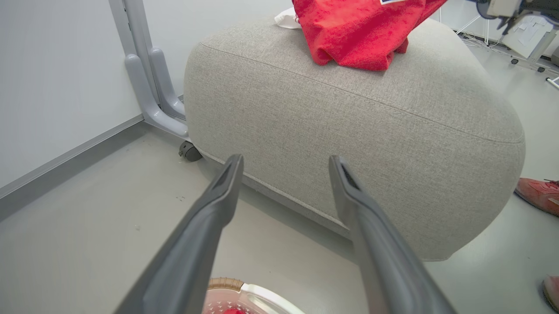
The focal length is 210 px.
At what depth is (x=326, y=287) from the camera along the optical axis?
37.7cm

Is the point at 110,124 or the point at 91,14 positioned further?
the point at 110,124

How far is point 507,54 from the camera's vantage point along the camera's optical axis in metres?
2.028

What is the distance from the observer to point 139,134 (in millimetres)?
619

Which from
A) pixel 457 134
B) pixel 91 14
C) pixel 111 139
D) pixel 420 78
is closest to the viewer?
pixel 457 134

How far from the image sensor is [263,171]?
37.6cm

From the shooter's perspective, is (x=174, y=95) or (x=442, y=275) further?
(x=174, y=95)

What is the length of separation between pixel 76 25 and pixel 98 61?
75 millimetres

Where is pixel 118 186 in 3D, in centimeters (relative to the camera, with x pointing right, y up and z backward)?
(-37.2, -8.3, -48.1)

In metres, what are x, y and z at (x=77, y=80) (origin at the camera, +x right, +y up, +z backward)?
(-0.413, 0.143, -0.414)

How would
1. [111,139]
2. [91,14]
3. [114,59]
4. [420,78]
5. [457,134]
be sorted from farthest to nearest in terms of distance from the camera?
[111,139]
[114,59]
[91,14]
[420,78]
[457,134]

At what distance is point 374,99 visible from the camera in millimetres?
266

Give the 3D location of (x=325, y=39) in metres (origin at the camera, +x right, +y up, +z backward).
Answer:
(0.060, 0.149, -0.281)

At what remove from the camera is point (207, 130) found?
397mm

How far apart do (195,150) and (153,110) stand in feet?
0.537

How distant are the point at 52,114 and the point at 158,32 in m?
0.302

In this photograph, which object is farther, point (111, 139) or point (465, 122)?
point (111, 139)

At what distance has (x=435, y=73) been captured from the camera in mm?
289

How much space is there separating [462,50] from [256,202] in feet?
1.826

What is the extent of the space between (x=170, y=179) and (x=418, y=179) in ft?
1.654

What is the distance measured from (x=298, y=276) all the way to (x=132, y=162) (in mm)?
481

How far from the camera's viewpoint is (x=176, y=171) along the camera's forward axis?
53.6cm

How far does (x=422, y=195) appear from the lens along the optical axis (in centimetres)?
26.2
